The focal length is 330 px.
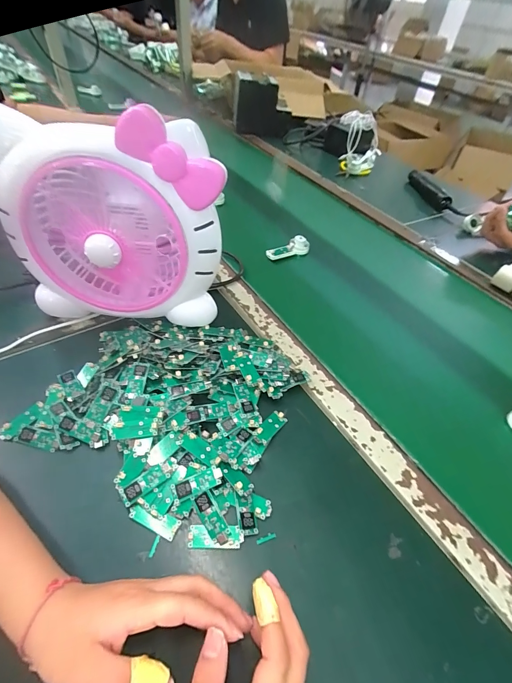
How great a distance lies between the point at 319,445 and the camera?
38.5 centimetres

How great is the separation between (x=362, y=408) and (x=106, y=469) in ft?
1.02

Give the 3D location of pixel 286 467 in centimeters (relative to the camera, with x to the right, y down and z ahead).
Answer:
(3.4, 14.0, 36.2)

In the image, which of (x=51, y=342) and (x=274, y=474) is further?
(x=51, y=342)

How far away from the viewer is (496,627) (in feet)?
0.92

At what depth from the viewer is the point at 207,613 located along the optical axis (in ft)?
0.73

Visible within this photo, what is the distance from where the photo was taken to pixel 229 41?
1.42 meters

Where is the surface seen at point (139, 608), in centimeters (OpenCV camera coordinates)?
(-7.9, 18.2, 22.2)

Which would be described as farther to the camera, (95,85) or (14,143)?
(95,85)

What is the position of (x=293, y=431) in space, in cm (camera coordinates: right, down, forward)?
(4.5, 10.8, 39.2)

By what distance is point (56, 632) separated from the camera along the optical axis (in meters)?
0.22

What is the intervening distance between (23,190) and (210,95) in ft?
4.98

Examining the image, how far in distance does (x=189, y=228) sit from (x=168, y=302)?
0.360 ft

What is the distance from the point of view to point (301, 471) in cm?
36.2

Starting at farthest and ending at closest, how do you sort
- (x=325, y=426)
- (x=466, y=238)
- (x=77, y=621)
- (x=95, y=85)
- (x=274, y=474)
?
(x=95, y=85)
(x=466, y=238)
(x=325, y=426)
(x=274, y=474)
(x=77, y=621)

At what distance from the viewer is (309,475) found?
1.180 feet

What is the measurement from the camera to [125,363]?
40.7cm

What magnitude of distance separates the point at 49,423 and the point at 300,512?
297mm

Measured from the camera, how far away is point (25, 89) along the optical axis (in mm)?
1225

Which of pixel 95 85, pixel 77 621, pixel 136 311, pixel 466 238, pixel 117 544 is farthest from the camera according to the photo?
pixel 95 85

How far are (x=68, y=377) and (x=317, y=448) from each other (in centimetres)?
32.1

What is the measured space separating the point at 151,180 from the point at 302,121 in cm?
106.2

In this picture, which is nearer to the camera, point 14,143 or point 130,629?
point 130,629
